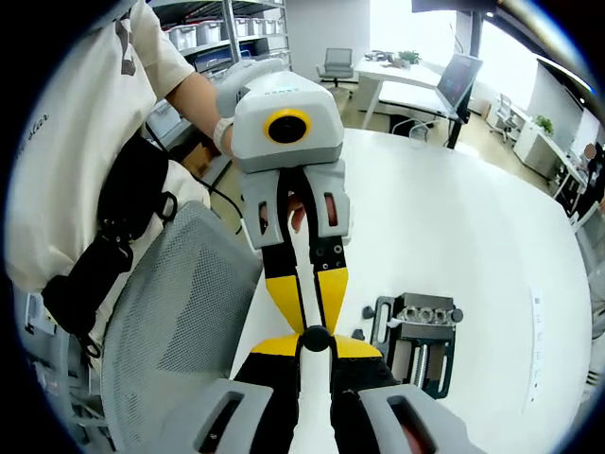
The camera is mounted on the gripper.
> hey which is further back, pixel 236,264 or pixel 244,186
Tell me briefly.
I'd go with pixel 236,264.
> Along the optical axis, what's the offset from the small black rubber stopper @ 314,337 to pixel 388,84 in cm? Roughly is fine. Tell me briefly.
Looks like 47cm.
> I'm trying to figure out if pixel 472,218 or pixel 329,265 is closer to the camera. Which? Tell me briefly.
It's pixel 329,265.
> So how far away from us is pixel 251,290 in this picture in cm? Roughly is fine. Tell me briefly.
I'd say 35cm.
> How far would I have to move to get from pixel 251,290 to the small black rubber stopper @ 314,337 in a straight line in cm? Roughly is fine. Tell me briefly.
Best guess: 26cm.
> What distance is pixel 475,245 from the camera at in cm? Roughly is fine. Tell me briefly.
Around 30cm.
